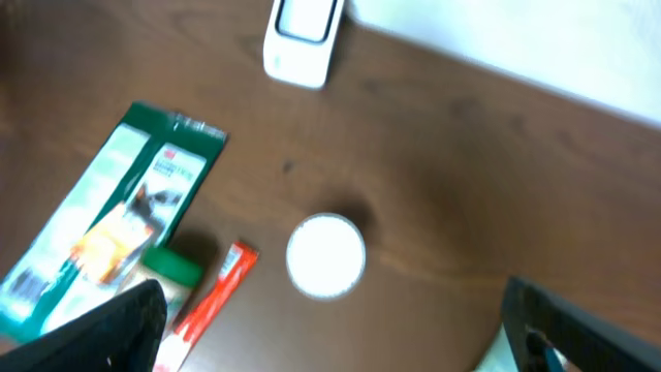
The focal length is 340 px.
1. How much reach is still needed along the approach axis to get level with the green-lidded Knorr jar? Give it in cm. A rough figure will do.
20
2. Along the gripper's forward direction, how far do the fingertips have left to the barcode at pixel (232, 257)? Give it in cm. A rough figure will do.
25
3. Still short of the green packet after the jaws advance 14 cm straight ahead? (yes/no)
Yes
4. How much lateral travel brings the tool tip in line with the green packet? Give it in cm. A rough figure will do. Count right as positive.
-24
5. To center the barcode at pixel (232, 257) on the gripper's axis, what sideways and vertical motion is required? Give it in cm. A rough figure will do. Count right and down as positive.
[-11, 17]
